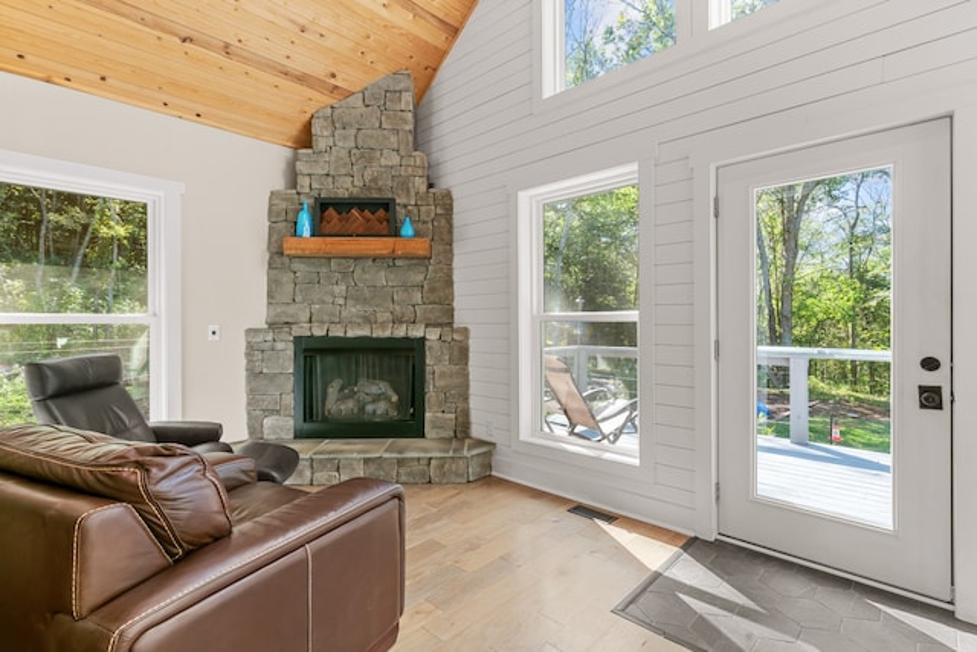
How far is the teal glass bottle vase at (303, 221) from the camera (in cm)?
374.8
